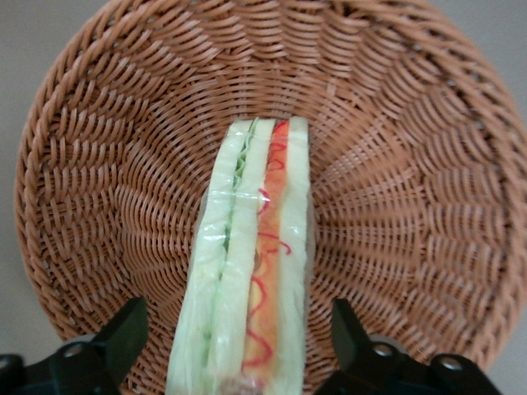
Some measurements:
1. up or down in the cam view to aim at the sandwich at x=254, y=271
Up
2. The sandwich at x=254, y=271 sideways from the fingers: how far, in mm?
Right: 7 millimetres
